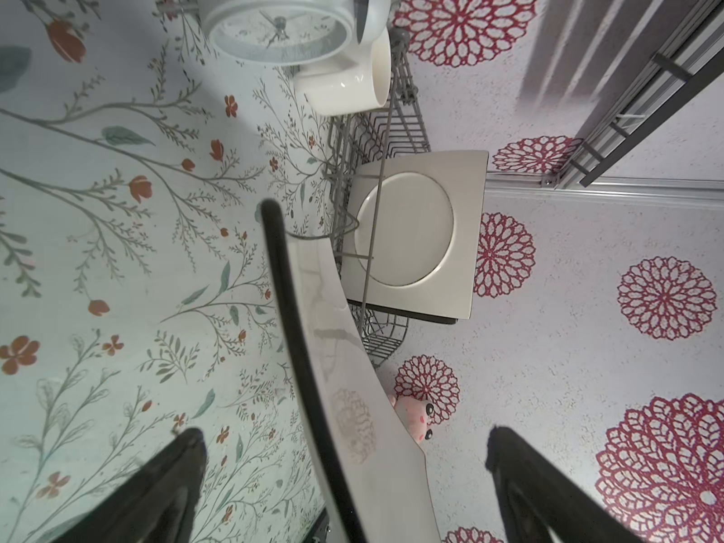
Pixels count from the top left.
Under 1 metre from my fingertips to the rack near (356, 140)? yes
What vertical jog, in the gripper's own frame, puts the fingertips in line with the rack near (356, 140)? up: 1.7 inches
